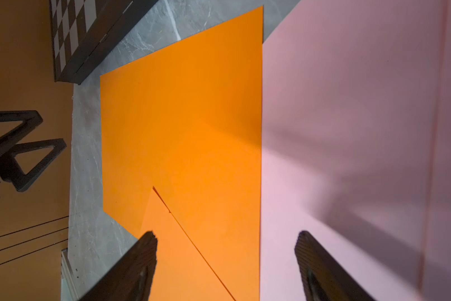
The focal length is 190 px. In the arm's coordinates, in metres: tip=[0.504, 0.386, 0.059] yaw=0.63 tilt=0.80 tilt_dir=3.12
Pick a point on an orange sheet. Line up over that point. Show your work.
Orange sheet: pixel (185, 115)
Going straight down, the gripper lands at: (268, 213)
Gap right in the image ~ -0.087 m
Gap up in the image ~ 0.066 m
Image right, in the arm's axes = (cos(yaw), sin(yaw)) = (cos(0.63), sin(0.63)) = (0.808, 0.589)
Image up, in the arm's axes = (-sin(yaw), cos(yaw)) = (-0.589, 0.808)
Move = gap right * image right + gap up * image up = -0.087 * (0.808, 0.589) + 0.066 * (-0.589, 0.808) = (-0.109, 0.002) m
Target = tip + move = (0.504, 0.386) + (-0.109, 0.002) = (0.395, 0.388) m
Distance to move = sqrt((-0.109)**2 + 0.002**2) = 0.109 m
Lined up before the move (within 0.02 m)? 0.109 >= 0.02, so no
